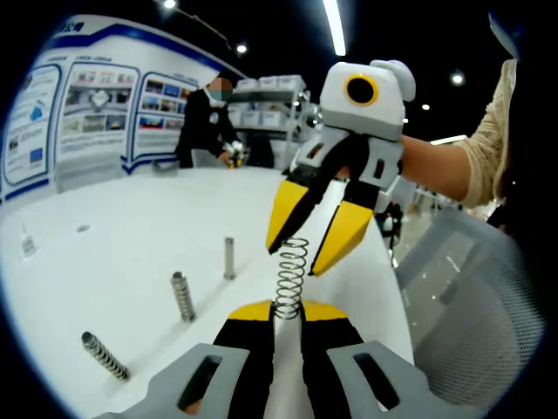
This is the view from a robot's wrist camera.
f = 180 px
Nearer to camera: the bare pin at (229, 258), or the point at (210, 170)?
the bare pin at (229, 258)
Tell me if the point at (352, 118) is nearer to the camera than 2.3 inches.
no
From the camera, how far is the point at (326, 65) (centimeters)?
269.6 centimeters
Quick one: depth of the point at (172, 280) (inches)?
5.2 inches
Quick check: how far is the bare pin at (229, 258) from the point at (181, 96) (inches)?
104.0 inches
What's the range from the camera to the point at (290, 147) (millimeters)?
2313 millimeters
